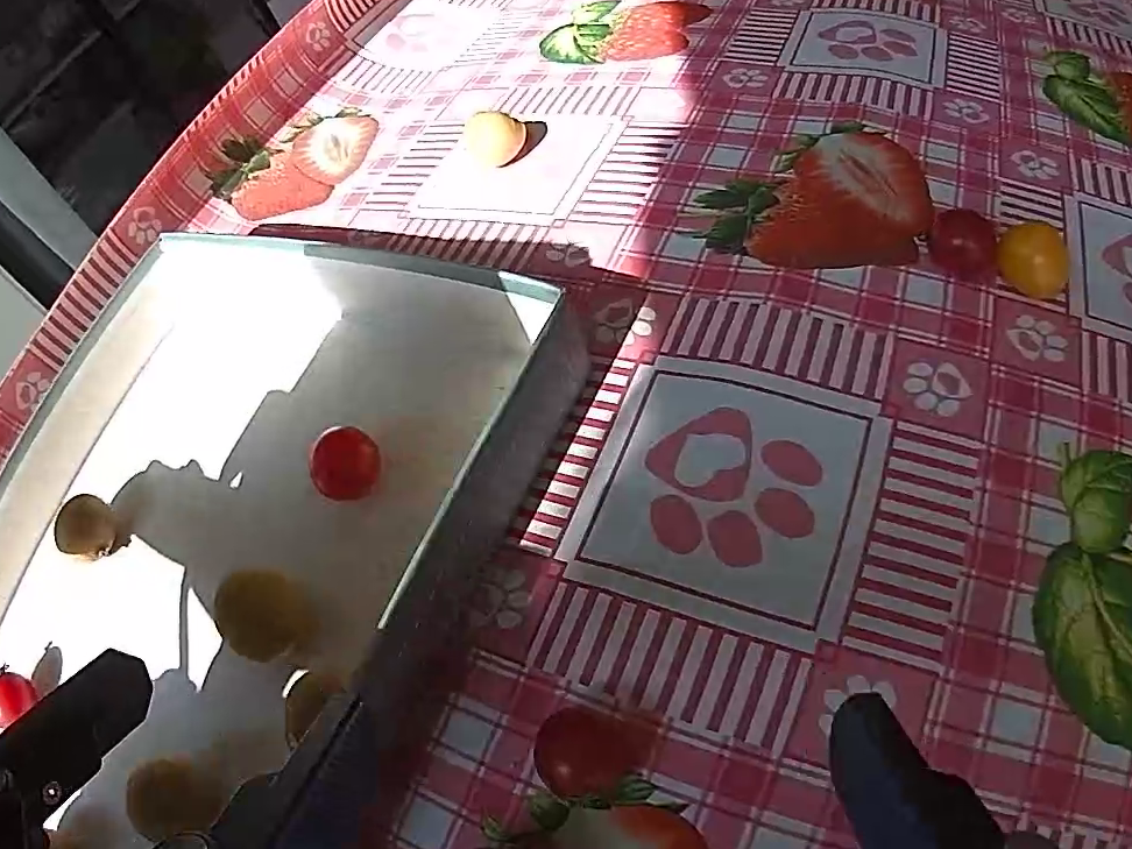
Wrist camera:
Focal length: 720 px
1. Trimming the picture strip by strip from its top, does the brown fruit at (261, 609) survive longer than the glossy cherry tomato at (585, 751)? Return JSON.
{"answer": "no"}
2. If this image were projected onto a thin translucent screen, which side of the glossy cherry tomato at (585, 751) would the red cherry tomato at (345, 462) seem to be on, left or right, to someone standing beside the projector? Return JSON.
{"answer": "left"}
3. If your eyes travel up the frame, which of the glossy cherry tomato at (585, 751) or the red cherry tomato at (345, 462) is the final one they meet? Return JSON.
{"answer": "the red cherry tomato"}
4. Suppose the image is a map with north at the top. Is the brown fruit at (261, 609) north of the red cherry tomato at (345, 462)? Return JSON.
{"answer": "no"}
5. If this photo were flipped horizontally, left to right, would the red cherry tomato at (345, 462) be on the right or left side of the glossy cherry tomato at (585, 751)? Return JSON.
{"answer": "right"}
